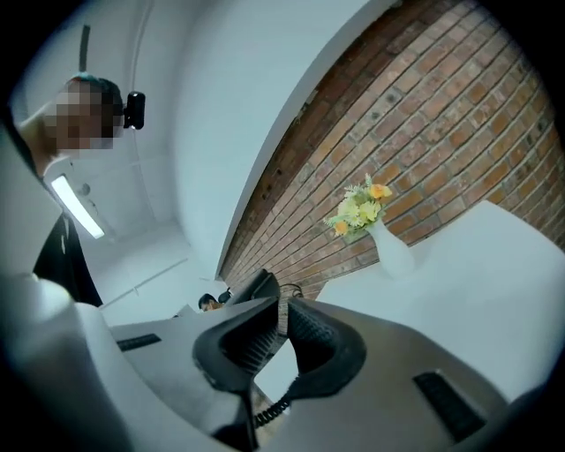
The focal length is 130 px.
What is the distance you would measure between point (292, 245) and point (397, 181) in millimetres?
596

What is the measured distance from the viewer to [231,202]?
763 millimetres

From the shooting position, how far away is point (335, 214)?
539 millimetres

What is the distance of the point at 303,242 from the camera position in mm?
714

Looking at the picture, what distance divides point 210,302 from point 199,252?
3.732 ft

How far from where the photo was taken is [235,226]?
992 mm

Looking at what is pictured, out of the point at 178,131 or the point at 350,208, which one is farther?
the point at 178,131

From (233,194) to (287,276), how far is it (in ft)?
2.180

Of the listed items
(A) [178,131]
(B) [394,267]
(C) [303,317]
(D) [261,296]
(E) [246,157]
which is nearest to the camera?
(C) [303,317]

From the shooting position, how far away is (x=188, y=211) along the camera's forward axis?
1.553 meters

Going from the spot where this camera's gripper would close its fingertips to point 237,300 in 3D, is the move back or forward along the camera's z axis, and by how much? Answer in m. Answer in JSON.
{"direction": "forward", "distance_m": 0.041}

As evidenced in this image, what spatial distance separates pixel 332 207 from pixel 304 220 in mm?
165

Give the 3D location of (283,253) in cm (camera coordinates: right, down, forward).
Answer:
(1.0, 15.6, 86.2)

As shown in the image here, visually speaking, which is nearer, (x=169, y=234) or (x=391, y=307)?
(x=391, y=307)

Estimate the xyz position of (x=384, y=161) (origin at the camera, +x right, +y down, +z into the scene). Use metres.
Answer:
(0.335, -0.226, 0.346)

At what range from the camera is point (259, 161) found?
53.6cm

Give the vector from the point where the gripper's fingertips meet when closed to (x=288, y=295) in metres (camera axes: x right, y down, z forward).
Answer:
(0.056, 0.490, 0.936)

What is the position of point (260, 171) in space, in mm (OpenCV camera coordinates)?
(-105, -286, 617)

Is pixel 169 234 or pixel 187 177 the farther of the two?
pixel 169 234

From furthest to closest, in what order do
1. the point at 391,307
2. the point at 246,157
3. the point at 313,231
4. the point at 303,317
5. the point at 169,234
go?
the point at 169,234 > the point at 313,231 > the point at 246,157 > the point at 391,307 > the point at 303,317

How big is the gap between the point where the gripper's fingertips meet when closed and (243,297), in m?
0.069

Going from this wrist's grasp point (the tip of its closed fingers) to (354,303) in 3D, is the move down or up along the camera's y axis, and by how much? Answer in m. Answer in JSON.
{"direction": "down", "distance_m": 0.197}

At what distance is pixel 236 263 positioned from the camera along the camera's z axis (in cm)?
153.0

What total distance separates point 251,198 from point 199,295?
2.412 metres

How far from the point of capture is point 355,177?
429mm

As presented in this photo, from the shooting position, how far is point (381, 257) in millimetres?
341

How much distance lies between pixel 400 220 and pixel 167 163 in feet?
8.571
